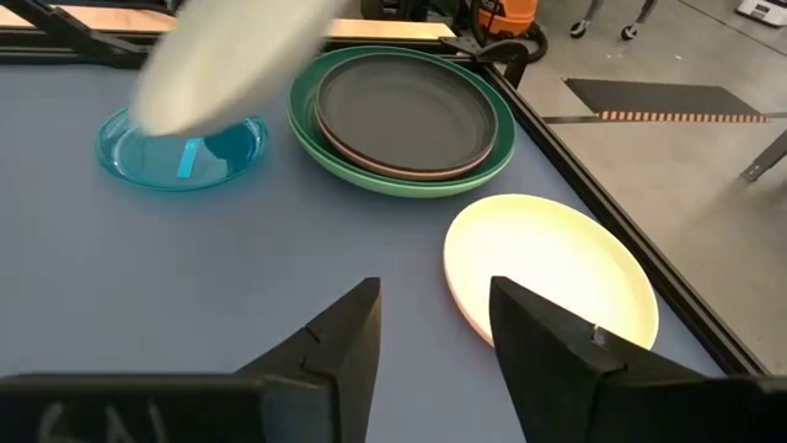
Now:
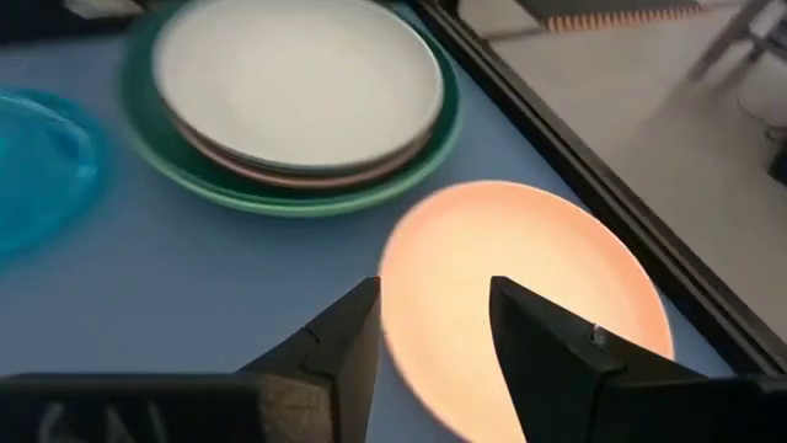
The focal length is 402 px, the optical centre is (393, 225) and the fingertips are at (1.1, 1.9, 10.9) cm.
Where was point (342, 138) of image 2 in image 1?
[422, 151]
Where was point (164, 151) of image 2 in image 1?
[309, 138]
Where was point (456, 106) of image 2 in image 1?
[511, 145]
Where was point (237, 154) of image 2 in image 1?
[354, 145]
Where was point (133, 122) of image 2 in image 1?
[294, 118]
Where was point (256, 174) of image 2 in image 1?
[363, 159]
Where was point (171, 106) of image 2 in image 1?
[319, 113]
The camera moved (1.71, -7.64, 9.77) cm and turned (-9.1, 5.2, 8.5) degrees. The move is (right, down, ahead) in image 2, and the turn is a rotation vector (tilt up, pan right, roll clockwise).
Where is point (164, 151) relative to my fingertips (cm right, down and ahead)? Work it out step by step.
Match in image 1: (309, 138)
Lens distortion: small
Corrected for the turn = (309, 138) rotated by (9.1, -5.2, -8.5) degrees = (247, 83)
Parallax in x = 247 - 164 = 83 px
Pixels from centre = 247 - 393 = -146 px
Depth = (focal length * move right - pixels from centre * move ahead) / parallax = (402 * 1.71 - (-146) * 9.77) / 83 = (687.42 - (-1426.42)) / 83 = 2113.84 / 83 = 25.5 cm
Right of the camera: about -14.7 cm
Down from the camera: about -4.7 cm
Offset = (right, down, depth) - fingertips = (-14.7, -4.7, 25.5) - (1.1, 1.9, 10.9) = (-15.8, -6.6, 14.6) cm
Would the fingertips close on that exact spot? no
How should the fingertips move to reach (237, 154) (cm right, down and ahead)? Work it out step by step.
Match in image 1: (354, 145)
Lens distortion: small
Corrected for the turn = (354, 145) rotated by (9.1, -5.2, -8.5) degrees = (297, 84)
Parallax in y = 84 - 154 = -70 px
Pixels from centre = 84 - 225 = -141 px
Depth = (focal length * move down - pixels from centre * move ahead) / parallax = (402 * (-7.64) - (-141) * 9.77) / (-70) = (-3071.28 - (-1377.57)) / (-70) = -1693.71 / (-70) = 24.2 cm
Right of the camera = (x - centre x) * depth / focal length = (237 - 393) * 24.2 / 402 = -9.4 cm
Down from the camera = (y - centre y) * depth / focal length = (154 - 225) * 24.2 / 402 = -4.3 cm
Offset = (right, down, depth) - fingertips = (-9.4, -4.3, 24.2) - (1.1, 1.9, 10.9) = (-10.5, -6.2, 13.3) cm
Would the fingertips close on that exact spot? no
